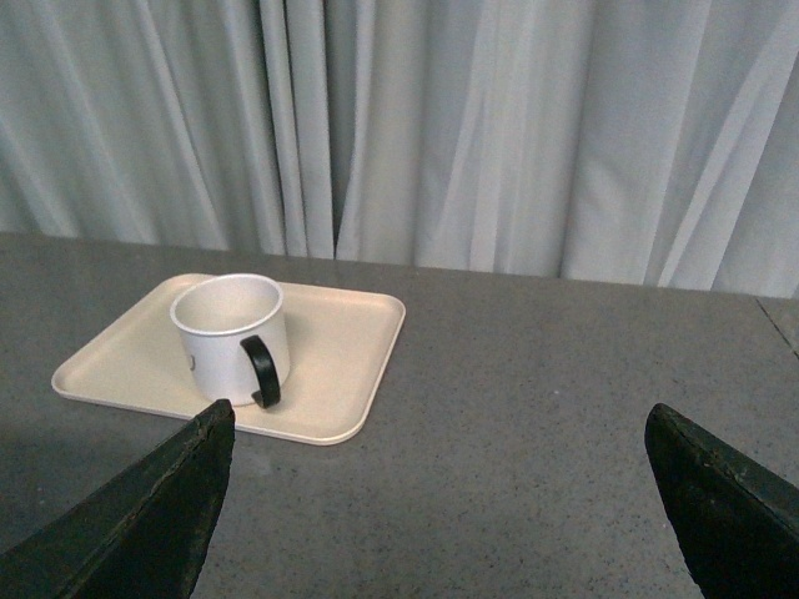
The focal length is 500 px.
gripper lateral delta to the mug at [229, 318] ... left by 7 in
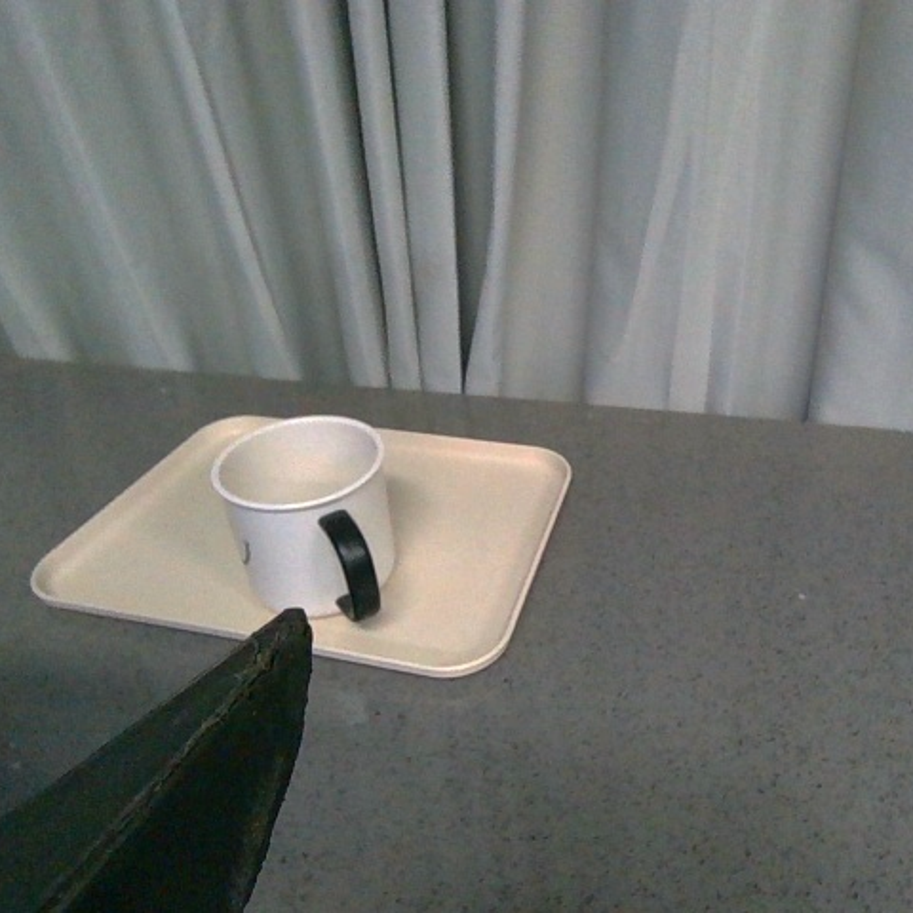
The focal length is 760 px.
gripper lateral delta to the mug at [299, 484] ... left by 7 in
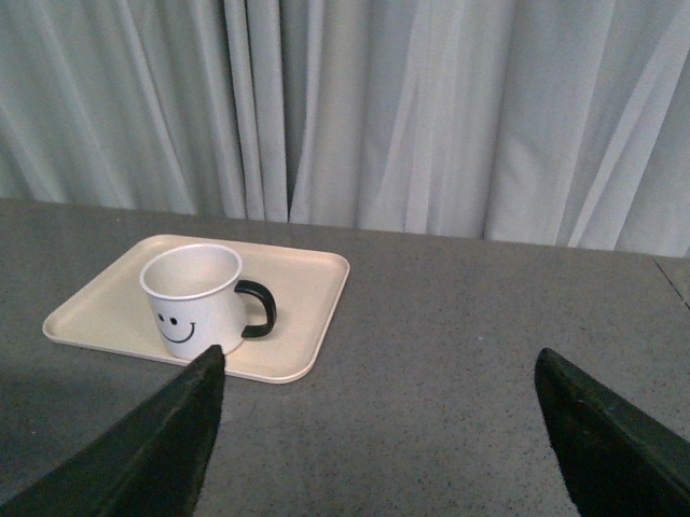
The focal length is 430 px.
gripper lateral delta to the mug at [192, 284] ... left by 7 in
